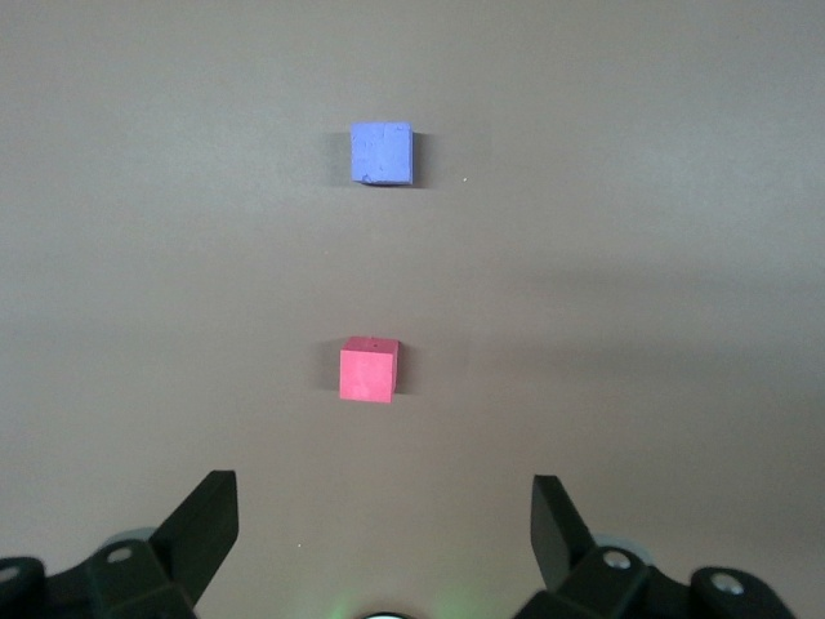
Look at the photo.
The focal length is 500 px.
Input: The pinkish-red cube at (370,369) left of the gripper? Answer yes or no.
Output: Yes
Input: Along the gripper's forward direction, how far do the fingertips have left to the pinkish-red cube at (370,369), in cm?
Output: ~40.1 centimetres
